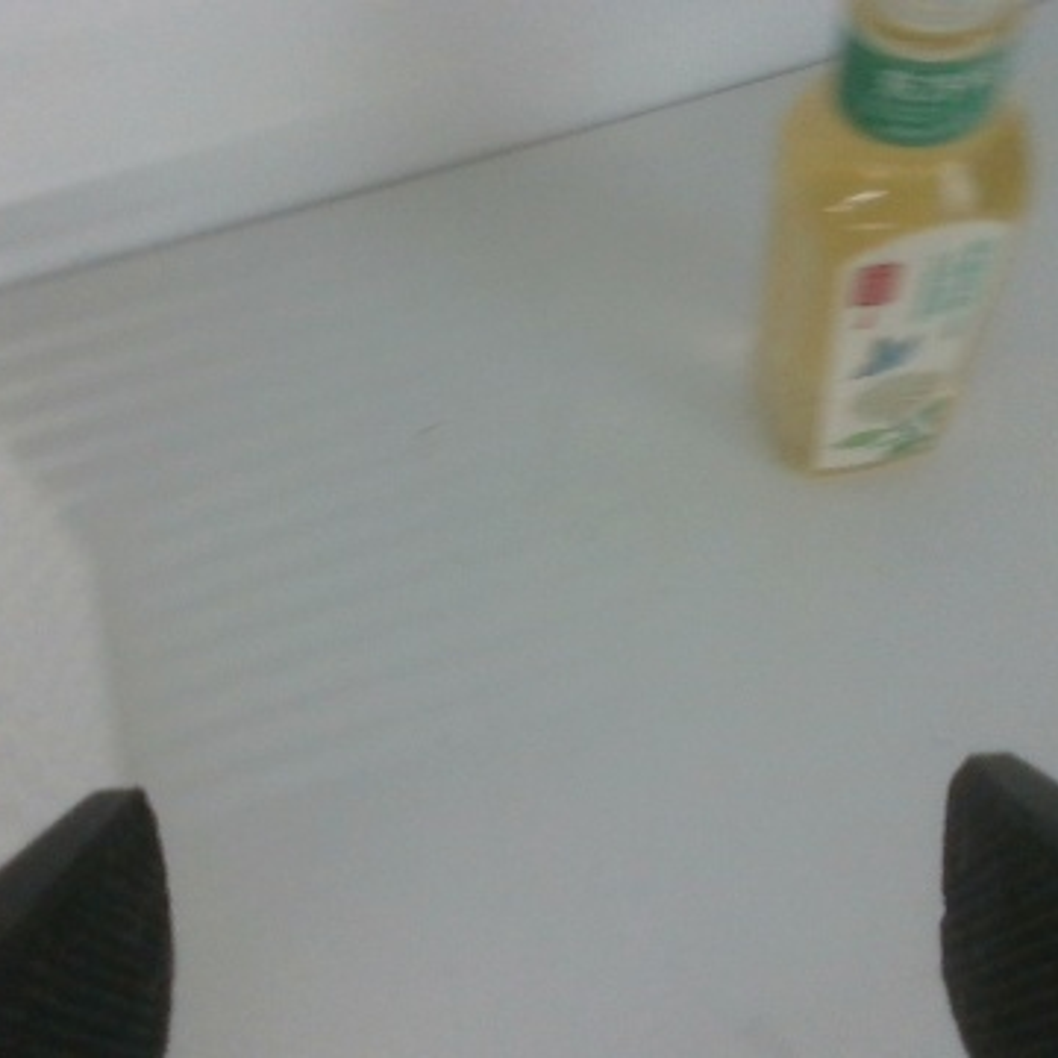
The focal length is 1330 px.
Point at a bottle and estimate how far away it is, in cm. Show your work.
Location: (897, 201)
Opposite edges: (774, 223), (1011, 245)
Size in the image = √((1011 − 774)² + (245 − 223)²) = 238 px
Real size ≈ 6.0 cm
Depth = focal length × real size ÷ size in the image = 1330 × 6.0 ÷ 238 = 33.5 cm
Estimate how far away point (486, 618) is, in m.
0.450
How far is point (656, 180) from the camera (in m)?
0.534
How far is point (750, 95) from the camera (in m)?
0.547
